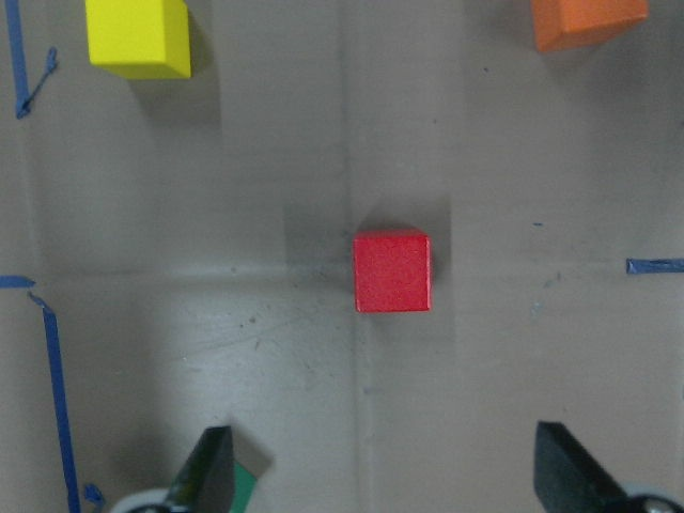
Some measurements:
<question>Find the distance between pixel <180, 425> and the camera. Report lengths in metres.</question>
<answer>Roughly 0.395 m from the viewpoint.</answer>
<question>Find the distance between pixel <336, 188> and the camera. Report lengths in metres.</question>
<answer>Roughly 0.360 m from the viewpoint.</answer>
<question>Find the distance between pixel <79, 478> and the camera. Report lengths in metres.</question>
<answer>Roughly 0.406 m from the viewpoint.</answer>
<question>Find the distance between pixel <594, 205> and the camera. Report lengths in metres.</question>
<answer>Roughly 0.353 m from the viewpoint.</answer>
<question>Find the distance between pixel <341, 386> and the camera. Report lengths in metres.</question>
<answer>Roughly 0.383 m from the viewpoint.</answer>
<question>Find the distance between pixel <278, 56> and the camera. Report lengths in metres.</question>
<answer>Roughly 0.348 m from the viewpoint.</answer>
